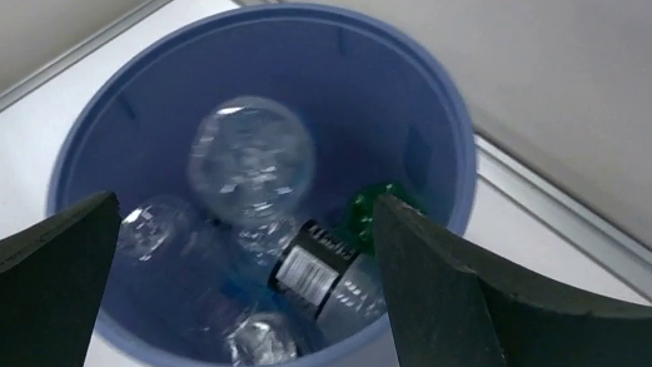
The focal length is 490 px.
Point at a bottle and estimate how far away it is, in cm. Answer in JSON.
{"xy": [328, 278], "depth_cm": 31.0}
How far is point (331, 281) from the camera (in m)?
0.310
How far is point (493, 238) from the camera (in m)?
0.489
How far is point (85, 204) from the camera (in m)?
0.130
